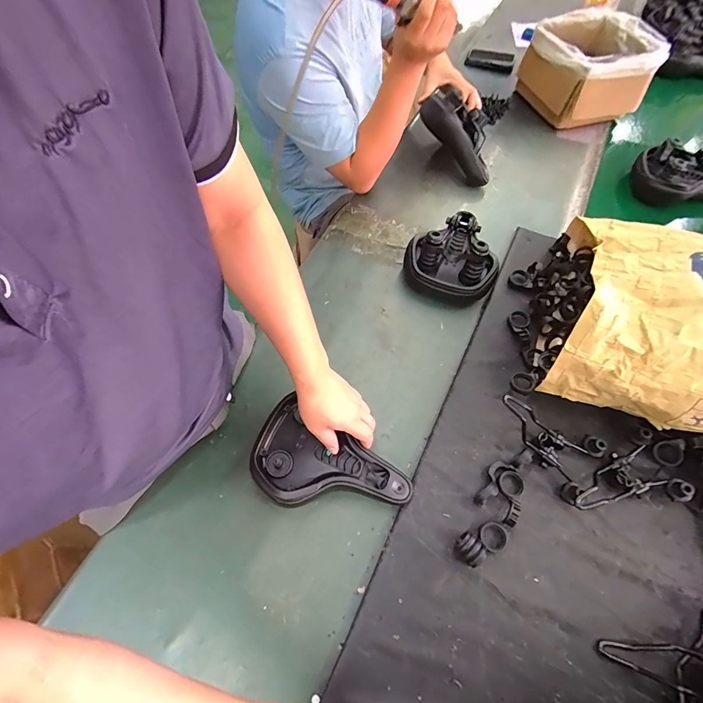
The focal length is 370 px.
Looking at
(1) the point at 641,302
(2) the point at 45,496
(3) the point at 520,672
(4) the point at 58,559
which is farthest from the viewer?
(4) the point at 58,559

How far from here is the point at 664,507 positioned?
1.922 ft

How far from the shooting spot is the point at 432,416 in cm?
67.7

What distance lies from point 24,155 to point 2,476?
0.613 feet

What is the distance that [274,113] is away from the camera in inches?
32.33

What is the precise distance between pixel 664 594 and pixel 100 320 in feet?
2.55

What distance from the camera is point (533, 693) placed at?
471 mm

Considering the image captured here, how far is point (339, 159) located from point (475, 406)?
62.5 cm

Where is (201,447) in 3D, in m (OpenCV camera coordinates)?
(-0.258, 0.165, 0.630)

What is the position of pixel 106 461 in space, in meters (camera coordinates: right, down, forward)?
(-0.226, 0.102, 0.338)

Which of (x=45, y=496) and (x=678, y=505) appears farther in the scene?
(x=678, y=505)

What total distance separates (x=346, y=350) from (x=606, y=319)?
16.86 inches

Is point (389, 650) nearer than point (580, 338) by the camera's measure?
Yes

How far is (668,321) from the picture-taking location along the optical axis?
52.5 centimetres

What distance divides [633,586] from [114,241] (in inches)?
29.66

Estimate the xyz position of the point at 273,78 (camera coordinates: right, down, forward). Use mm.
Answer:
(-155, -541, 724)

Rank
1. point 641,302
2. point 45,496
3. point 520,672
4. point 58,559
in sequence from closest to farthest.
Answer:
point 45,496, point 520,672, point 641,302, point 58,559

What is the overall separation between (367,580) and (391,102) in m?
0.89

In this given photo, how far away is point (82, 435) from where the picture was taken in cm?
28.8

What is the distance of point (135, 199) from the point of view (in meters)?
0.24

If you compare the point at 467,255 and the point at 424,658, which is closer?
the point at 424,658

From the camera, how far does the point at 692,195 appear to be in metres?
0.91

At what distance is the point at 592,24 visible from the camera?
1021 mm
